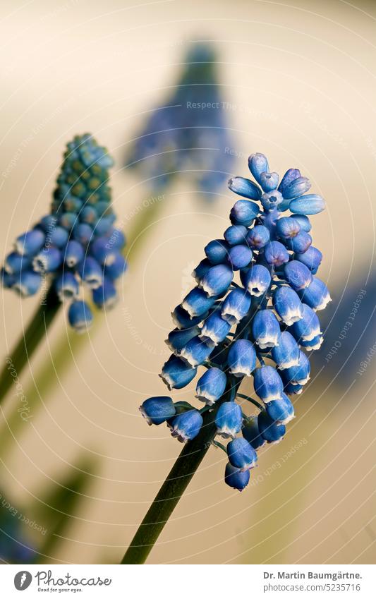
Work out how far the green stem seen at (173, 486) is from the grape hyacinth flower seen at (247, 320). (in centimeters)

2.6 cm

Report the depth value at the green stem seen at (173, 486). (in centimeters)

15.0 cm

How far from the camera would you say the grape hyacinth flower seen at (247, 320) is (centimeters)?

14.7 cm

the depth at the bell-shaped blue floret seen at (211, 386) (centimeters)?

14.5 cm

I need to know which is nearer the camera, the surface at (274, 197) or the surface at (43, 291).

the surface at (274, 197)

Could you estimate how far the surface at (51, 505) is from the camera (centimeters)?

19.2 cm

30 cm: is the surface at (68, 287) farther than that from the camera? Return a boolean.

false

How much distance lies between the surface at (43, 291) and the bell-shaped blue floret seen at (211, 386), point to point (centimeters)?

4.1 cm

